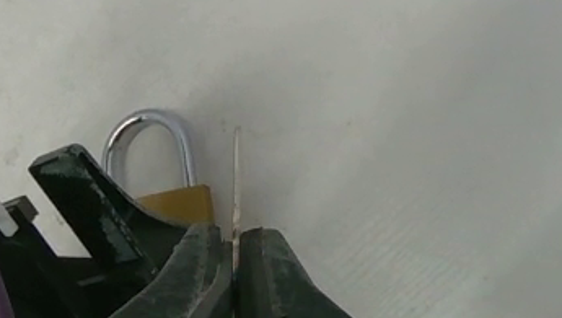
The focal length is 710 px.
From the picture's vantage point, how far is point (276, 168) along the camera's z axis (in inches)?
14.31

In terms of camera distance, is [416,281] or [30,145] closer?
[416,281]

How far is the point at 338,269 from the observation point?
34.4 centimetres

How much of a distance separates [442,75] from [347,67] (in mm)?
47

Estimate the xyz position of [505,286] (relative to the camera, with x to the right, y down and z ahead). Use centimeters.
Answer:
(9.9, 5.6, 31.9)

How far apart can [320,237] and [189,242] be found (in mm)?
226

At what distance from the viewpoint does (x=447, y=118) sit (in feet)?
1.12

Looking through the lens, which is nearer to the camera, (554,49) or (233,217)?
(554,49)

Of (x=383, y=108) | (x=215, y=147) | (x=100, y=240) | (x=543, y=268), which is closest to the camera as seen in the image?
(x=100, y=240)

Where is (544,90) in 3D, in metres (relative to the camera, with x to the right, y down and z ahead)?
(0.120, -0.031, 0.329)

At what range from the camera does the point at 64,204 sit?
0.26 meters

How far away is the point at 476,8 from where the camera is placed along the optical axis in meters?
0.34

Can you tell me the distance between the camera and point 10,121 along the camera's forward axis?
42.5 centimetres

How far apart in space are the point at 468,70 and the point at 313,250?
0.11 meters

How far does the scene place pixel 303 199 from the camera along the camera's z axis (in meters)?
0.36

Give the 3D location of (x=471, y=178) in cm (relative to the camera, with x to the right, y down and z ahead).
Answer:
(8.7, 0.9, 33.2)

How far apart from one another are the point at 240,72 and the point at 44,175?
0.491ft

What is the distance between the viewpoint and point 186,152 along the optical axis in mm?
379

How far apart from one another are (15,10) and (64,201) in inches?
9.04

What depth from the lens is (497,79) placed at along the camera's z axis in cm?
33.6

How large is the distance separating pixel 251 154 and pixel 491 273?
0.429ft

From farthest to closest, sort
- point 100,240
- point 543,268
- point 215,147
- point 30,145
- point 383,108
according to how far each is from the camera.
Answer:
point 30,145
point 215,147
point 383,108
point 543,268
point 100,240

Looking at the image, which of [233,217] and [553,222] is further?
[233,217]
